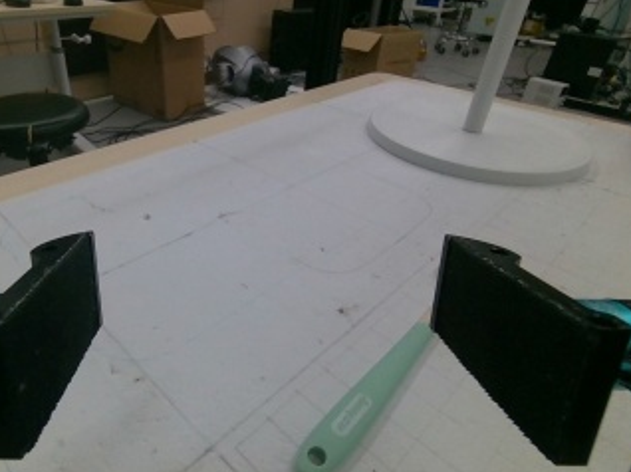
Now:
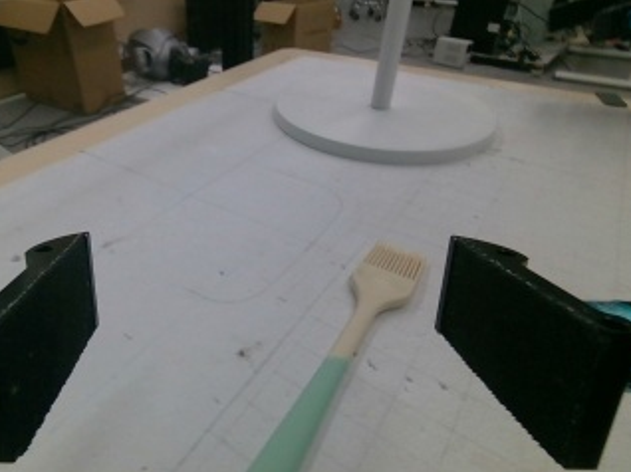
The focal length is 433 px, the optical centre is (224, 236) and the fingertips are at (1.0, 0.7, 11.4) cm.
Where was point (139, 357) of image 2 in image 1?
[255, 302]
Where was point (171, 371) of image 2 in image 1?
[282, 315]
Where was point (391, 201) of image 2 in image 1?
[480, 212]
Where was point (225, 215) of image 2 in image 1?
[324, 205]
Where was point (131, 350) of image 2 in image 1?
[248, 296]
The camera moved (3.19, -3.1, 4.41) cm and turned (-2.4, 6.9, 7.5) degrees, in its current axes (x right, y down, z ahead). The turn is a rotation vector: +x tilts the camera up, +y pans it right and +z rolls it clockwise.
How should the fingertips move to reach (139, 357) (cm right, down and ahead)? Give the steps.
Same point in image 1: (255, 302)
Lens distortion: small
Without the rotation = (255, 302) rotated by (2.4, -6.9, -7.5) degrees = (210, 282)
Shift in y = 282 - 357 = -75 px
Pixels from centre = 282 - 236 = 46 px
Depth = (focal length * move down - pixels from centre * move ahead) / shift = (433 * (-3.1) - 46 * 4.41) / (-75) = (-1342.3 - 202.86) / (-75) = -1545.16 / (-75) = 20.6 cm
Right of the camera = (x - centre x) * depth / focal length = (139 - 224) * 20.6 / 433 = -4.0 cm
Down from the camera = (y - centre y) * depth / focal length = (357 - 236) * 20.6 / 433 = 5.8 cm
From the fingertips = (right, down, depth) - fingertips = (-4.0, 5.8, 20.6) - (1.0, 0.7, 11.4) = (-5.0, 5.1, 9.2) cm
Between the fingers? no
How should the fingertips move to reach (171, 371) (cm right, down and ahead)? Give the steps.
Same point in image 1: (282, 315)
Lens distortion: small
Without the rotation = (282, 315) rotated by (2.4, -6.9, -7.5) degrees = (238, 291)
Shift in y = 291 - 371 = -80 px
Pixels from centre = 291 - 236 = 55 px
Depth = (focal length * move down - pixels from centre * move ahead) / shift = (433 * (-3.1) - 55 * 4.41) / (-80) = (-1342.3 - 242.55) / (-80) = -1584.85 / (-80) = 19.8 cm
Right of the camera = (x - centre x) * depth / focal length = (171 - 224) * 19.8 / 433 = -2.4 cm
Down from the camera = (y - centre y) * depth / focal length = (371 - 236) * 19.8 / 433 = 6.2 cm
From the fingertips = (right, down, depth) - fingertips = (-2.4, 6.2, 19.8) - (1.0, 0.7, 11.4) = (-3.4, 5.5, 8.4) cm
Between the fingers? no
